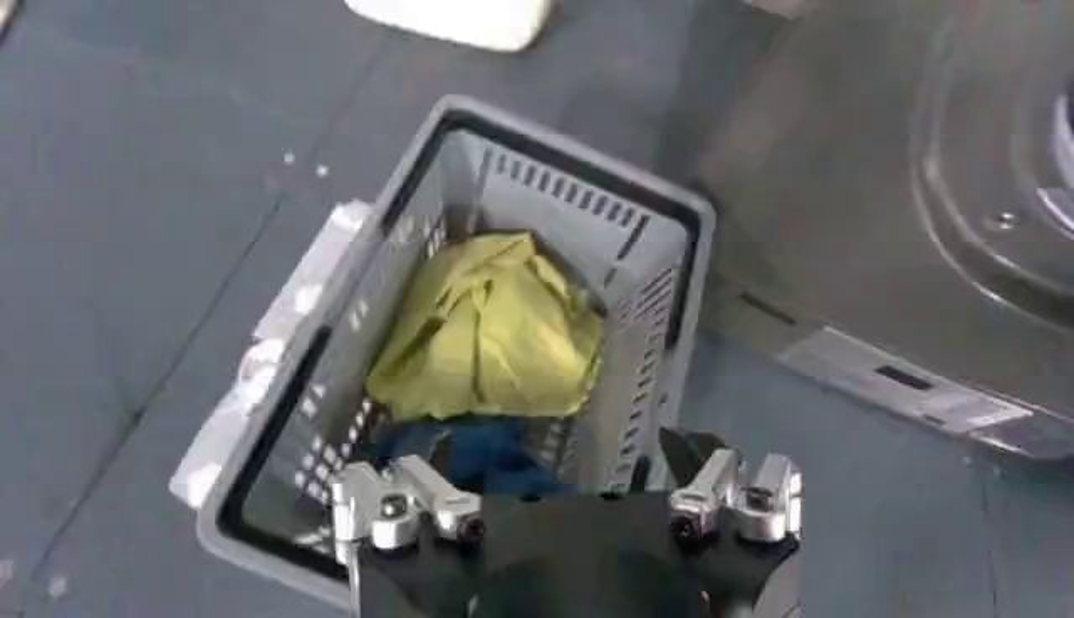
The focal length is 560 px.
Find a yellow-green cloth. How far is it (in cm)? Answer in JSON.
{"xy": [494, 340], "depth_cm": 56.1}
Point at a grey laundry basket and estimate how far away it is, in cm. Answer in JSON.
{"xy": [490, 175], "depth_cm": 62.9}
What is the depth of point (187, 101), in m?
0.739
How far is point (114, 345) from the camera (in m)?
0.582
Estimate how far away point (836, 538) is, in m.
0.641
